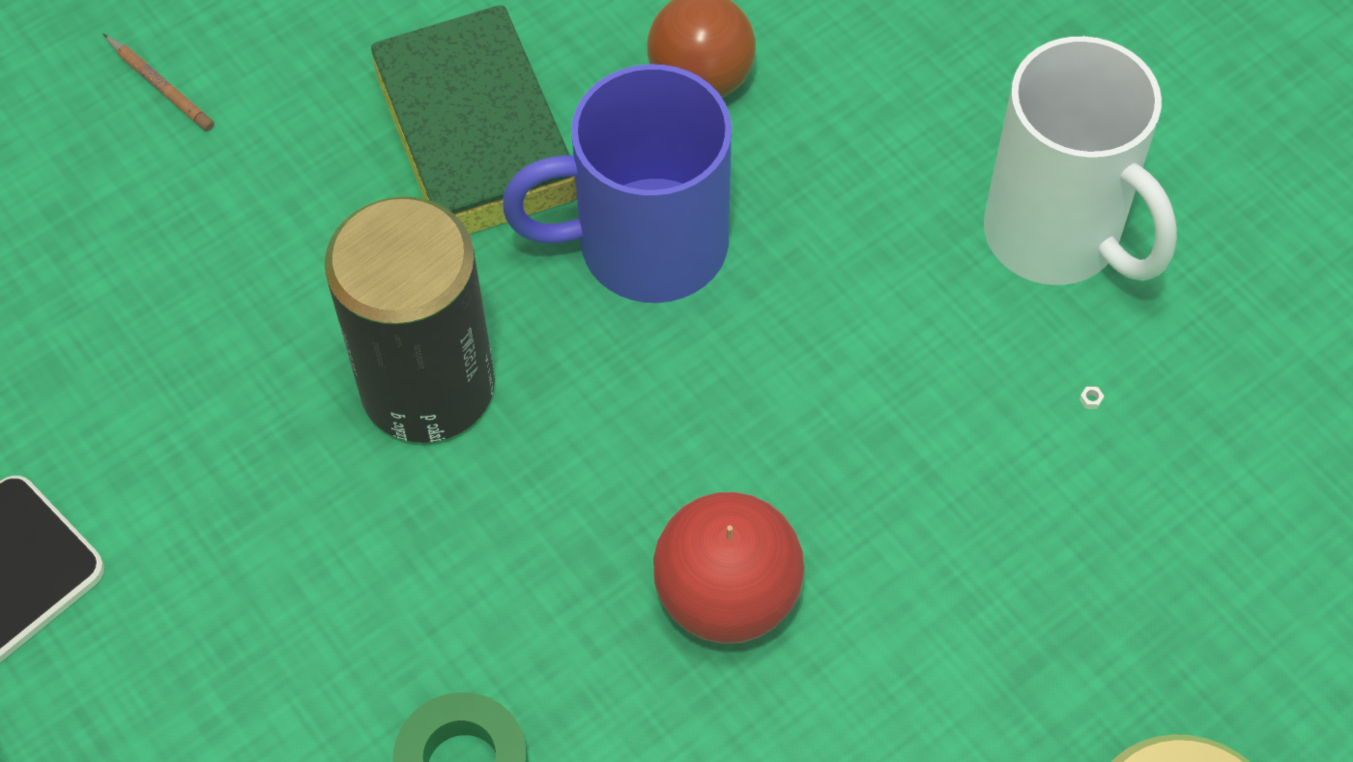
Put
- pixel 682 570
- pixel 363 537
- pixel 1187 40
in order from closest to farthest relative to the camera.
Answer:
1. pixel 682 570
2. pixel 363 537
3. pixel 1187 40

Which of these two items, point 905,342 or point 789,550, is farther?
point 905,342

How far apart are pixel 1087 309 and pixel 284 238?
0.41 metres

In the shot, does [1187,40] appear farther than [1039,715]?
Yes

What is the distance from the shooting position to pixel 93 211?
1.11 meters

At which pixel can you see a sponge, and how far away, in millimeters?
(471, 115), 1101 millimeters

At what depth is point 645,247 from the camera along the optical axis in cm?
103.4

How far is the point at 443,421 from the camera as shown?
102.1 cm

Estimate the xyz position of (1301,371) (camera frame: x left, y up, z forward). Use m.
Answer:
(-0.306, 0.004, 1.057)

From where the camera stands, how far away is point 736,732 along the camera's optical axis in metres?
0.97

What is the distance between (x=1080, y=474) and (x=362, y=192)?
0.39 m

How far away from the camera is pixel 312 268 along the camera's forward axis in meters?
1.09

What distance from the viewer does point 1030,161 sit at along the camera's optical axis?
1007 millimetres

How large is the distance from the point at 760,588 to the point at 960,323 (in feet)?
0.67

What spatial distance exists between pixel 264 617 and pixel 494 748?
0.13 meters

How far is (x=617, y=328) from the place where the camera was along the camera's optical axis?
3.517ft

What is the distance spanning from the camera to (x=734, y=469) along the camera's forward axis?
103.3cm

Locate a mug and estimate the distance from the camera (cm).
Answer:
(642, 151), 108.8 cm

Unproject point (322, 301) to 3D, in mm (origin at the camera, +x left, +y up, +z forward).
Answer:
(178, 40, 1081)
